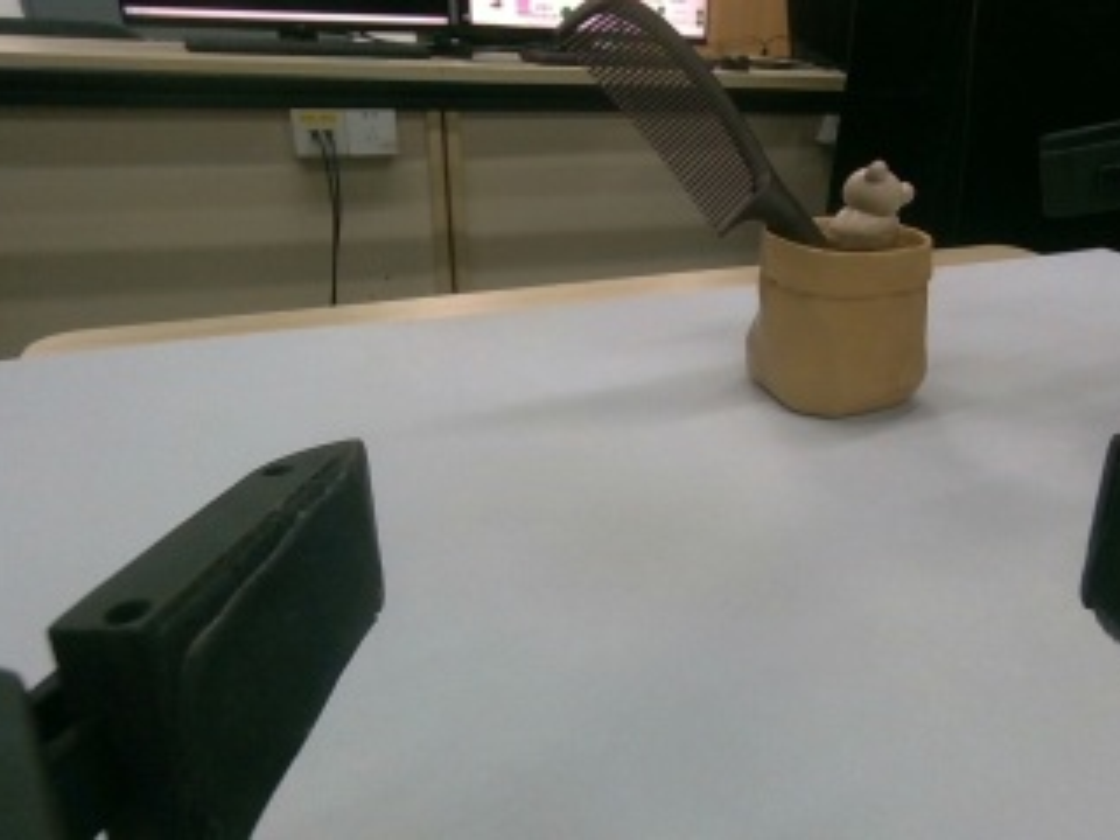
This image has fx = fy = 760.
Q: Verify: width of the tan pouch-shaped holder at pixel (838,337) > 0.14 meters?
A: No
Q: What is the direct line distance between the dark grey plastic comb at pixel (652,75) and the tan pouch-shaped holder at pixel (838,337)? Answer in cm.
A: 13.5 centimeters
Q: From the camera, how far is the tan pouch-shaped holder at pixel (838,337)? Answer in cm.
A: 33.2 centimeters
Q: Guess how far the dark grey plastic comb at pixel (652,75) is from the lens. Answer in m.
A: 0.312 meters
